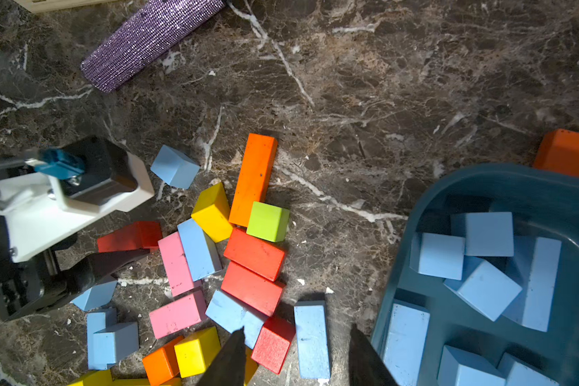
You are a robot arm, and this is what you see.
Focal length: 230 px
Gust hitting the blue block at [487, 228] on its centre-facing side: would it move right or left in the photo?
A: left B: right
B
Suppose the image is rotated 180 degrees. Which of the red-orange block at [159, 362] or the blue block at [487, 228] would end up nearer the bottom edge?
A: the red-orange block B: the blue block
B
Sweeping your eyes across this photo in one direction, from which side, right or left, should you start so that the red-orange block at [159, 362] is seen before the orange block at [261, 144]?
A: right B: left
B
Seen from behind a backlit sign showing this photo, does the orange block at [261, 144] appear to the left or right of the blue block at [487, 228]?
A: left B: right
B
